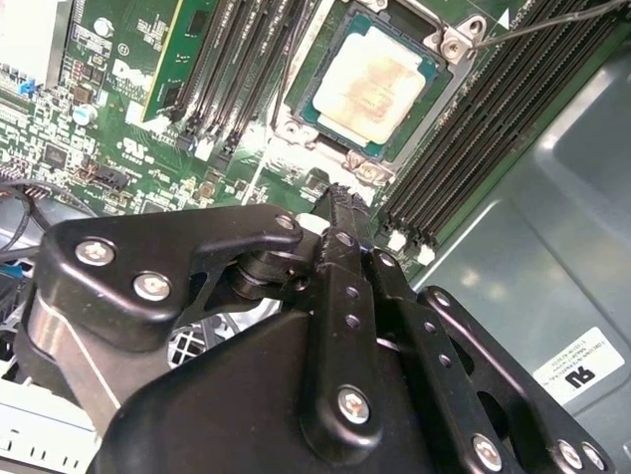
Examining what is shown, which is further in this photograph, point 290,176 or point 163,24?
point 290,176

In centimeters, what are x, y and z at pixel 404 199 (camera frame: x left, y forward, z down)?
(-5.1, 22.5, -2.1)

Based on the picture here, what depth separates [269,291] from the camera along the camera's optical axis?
11.1 centimetres

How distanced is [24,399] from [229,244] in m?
0.197

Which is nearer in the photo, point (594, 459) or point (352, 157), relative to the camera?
point (594, 459)

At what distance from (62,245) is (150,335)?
2.1 cm

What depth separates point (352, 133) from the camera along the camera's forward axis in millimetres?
198

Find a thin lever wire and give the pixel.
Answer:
(574, 16)

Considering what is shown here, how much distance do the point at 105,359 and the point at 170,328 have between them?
0.011 m

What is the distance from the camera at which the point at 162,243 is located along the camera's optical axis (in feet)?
0.263

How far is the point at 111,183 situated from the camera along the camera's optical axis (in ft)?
0.727

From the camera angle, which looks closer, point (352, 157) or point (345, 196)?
point (345, 196)

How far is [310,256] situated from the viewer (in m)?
0.114

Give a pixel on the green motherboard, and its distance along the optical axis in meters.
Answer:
(145, 118), 0.170 meters

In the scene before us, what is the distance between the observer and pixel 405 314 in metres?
0.096

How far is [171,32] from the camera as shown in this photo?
0.150m

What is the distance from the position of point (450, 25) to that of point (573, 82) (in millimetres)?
68

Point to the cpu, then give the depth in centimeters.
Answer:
[372, 82], 18.3 centimeters

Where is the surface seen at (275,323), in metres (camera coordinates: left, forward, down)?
(0.008, 0.080, 0.017)

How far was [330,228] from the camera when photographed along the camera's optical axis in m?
0.126
